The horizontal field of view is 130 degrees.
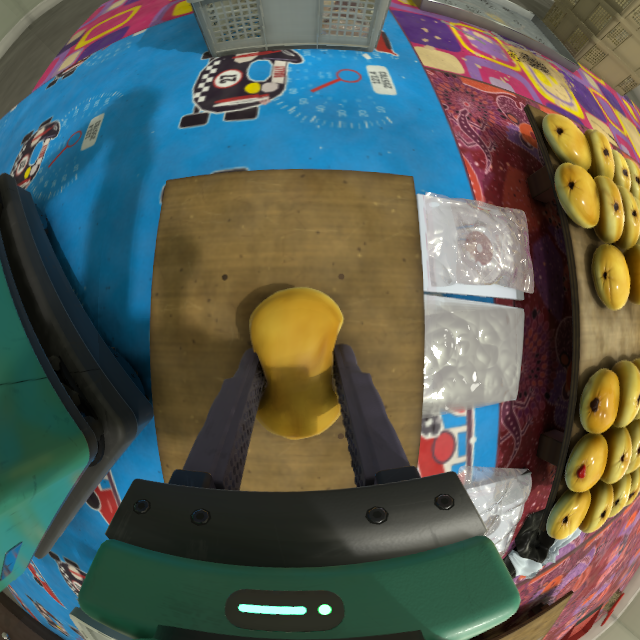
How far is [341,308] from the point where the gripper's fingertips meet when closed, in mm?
46

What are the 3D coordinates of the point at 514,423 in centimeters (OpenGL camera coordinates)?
(25.5, -13.6, -29.2)

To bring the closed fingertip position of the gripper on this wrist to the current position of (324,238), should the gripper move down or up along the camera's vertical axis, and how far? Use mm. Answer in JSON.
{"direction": "up", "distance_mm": 79}

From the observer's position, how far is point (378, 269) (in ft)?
0.62

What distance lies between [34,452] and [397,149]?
0.44 m

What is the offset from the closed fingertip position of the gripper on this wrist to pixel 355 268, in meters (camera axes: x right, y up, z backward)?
(0.037, 0.058, -0.024)

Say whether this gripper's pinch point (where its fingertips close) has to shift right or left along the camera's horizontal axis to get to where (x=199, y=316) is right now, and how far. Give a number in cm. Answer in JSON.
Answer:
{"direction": "left", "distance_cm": 7.1}

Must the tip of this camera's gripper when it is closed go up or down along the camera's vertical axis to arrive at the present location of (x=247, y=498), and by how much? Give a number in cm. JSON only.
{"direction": "down", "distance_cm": 1.6}

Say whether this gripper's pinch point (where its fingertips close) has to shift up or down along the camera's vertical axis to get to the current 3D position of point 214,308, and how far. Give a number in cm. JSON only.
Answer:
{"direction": "up", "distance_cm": 3.1}

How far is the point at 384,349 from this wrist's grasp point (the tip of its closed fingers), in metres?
0.06

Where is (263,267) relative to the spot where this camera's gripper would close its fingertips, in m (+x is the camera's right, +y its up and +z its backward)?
(-0.026, 0.059, -0.021)

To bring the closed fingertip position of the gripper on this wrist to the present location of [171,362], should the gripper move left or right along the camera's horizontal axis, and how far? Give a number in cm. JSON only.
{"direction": "left", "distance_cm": 9.4}

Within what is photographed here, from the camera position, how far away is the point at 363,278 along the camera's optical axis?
0.622ft

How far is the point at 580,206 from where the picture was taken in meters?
0.19

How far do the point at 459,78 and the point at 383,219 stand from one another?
410 mm

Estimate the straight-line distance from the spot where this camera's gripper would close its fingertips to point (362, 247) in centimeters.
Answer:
8.8

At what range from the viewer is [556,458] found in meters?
0.25

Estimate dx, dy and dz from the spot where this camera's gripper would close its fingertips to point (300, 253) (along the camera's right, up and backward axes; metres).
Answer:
(-0.001, 0.068, -0.022)

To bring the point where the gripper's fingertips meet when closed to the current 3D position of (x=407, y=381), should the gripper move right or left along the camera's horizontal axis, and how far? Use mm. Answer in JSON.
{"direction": "right", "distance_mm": 74}

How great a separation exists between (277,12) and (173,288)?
416 millimetres
